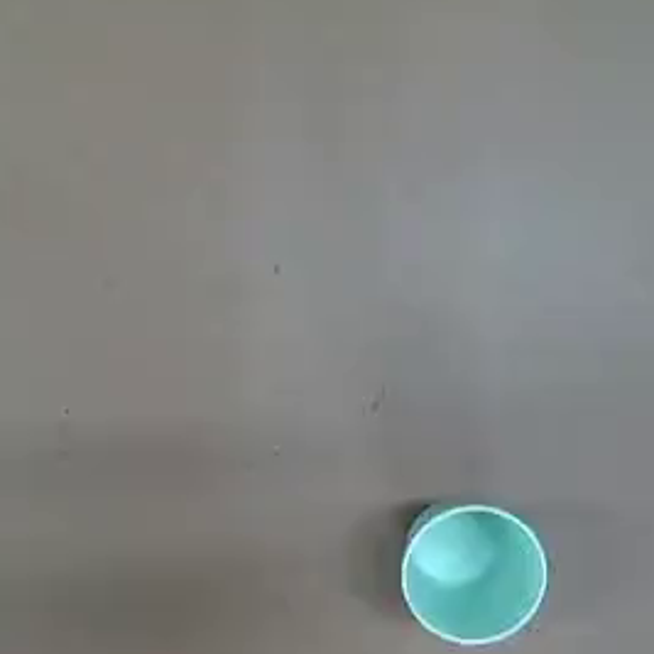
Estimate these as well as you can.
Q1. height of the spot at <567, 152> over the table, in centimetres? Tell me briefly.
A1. It's 0.0 centimetres up.

